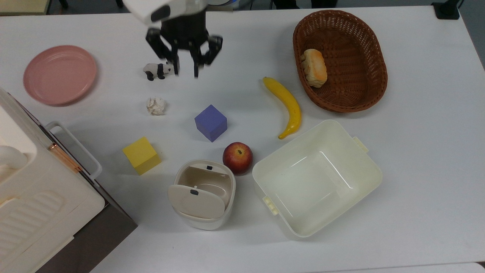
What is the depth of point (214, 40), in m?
0.60
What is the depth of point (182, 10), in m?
0.50
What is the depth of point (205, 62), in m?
0.64
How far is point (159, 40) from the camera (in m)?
0.62
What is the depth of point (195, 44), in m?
0.60
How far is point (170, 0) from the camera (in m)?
0.47
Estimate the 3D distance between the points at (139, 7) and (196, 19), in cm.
9.5
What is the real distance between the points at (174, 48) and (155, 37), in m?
0.04
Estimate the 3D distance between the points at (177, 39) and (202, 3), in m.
0.10
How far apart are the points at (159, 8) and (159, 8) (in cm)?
0.1
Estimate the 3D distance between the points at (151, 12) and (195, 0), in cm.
6.8
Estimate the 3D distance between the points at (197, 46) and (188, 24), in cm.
7.3
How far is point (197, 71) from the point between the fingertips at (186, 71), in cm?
2.9
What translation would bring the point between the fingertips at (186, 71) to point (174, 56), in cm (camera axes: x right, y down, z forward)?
-1.4, -1.9, -5.4
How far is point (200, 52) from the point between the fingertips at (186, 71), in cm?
6.1
